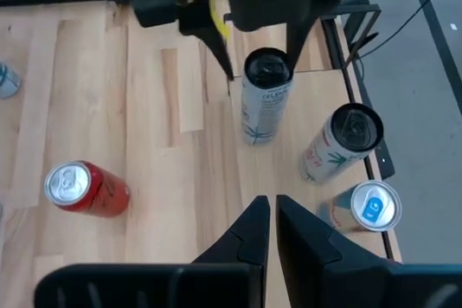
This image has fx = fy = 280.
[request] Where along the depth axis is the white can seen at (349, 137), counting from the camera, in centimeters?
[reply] About 28.6 cm
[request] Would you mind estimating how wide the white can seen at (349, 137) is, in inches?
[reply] About 1.9 in
